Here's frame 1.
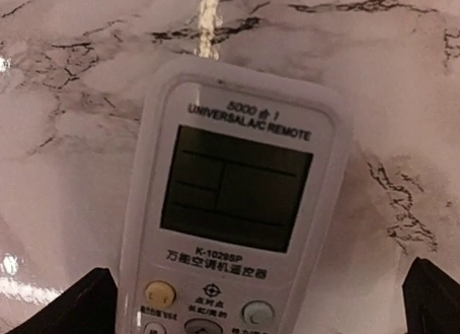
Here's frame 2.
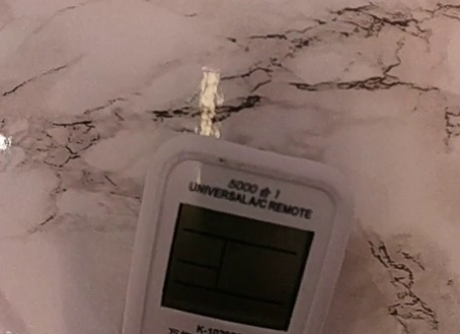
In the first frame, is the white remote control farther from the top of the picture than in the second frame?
no
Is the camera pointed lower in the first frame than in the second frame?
yes
